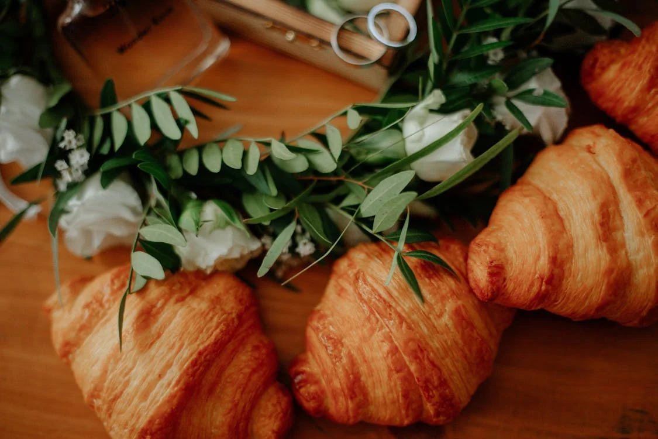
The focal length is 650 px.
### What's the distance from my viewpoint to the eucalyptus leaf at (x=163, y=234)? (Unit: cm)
Approx. 26.4 centimetres

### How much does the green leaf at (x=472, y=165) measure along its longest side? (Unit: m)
Approx. 0.047 metres

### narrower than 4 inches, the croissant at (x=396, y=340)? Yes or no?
Yes

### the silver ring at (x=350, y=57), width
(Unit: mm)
Approx. 22 millimetres

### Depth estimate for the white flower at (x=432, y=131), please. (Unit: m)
Approx. 0.270 metres

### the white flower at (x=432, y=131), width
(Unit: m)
Approx. 0.034 metres

